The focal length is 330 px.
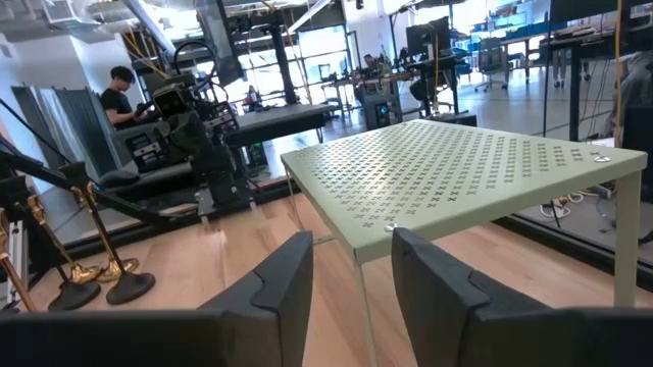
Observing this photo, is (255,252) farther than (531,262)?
Yes

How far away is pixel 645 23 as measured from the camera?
1863 mm

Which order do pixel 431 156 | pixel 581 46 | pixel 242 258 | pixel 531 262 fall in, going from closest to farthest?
1. pixel 431 156
2. pixel 531 262
3. pixel 242 258
4. pixel 581 46

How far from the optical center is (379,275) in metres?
0.421

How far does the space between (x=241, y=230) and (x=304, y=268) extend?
23.01 inches

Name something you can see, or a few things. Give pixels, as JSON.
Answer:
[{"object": "person", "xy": [112, 97]}]

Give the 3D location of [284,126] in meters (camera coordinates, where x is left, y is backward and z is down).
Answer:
(0.126, -1.064, -0.188)

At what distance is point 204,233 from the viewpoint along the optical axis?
658 millimetres

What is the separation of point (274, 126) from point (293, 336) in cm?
101.7

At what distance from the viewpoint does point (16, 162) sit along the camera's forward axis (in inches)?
23.22

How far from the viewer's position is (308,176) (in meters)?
0.358

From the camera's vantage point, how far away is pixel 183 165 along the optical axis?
3.346 feet

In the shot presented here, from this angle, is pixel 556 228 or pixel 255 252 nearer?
pixel 556 228

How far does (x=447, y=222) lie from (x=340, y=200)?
0.305 feet

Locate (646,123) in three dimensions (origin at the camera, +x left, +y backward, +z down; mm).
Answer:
(-1667, -1690, -318)

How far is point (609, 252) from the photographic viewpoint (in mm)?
351

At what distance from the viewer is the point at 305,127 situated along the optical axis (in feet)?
3.593

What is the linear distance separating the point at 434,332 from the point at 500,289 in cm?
1.9
